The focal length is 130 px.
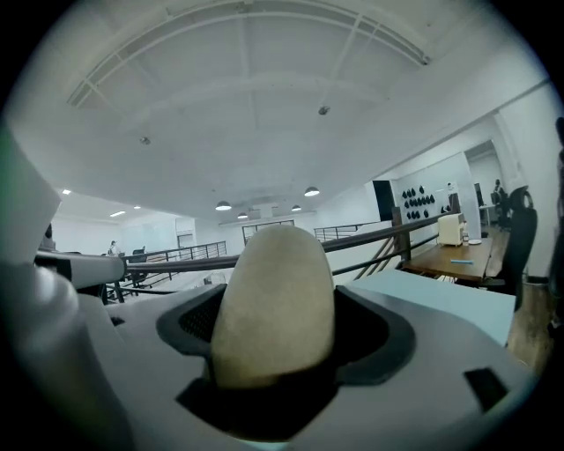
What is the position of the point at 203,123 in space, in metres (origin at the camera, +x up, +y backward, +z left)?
(2.095, -2.159, 1.691)

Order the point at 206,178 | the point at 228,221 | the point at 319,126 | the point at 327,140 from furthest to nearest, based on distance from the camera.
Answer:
the point at 228,221 > the point at 206,178 > the point at 327,140 > the point at 319,126

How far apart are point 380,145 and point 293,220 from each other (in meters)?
5.868

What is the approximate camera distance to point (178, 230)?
16.728 ft

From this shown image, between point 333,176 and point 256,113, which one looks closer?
point 256,113

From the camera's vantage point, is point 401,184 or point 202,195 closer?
point 401,184

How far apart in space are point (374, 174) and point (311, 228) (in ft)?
17.183

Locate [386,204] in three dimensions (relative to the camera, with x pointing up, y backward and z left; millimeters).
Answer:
(616, -3789, -3439)

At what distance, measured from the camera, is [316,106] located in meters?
2.218

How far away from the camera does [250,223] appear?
303.21 inches

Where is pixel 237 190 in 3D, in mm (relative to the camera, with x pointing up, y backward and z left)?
(1422, -5554, 2012)

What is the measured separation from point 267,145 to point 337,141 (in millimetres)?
2055

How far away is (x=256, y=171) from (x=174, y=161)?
265.2cm

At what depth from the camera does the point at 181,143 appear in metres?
2.418

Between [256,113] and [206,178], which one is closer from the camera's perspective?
[256,113]

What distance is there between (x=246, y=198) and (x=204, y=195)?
213.3cm

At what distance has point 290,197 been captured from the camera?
280.69 inches

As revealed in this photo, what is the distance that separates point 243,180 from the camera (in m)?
4.919

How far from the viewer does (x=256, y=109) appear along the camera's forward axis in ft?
7.135

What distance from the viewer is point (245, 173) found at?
4.513 m

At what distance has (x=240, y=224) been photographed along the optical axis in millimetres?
7617

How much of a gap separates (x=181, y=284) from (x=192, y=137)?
12.382 ft

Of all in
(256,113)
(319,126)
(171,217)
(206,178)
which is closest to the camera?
(256,113)
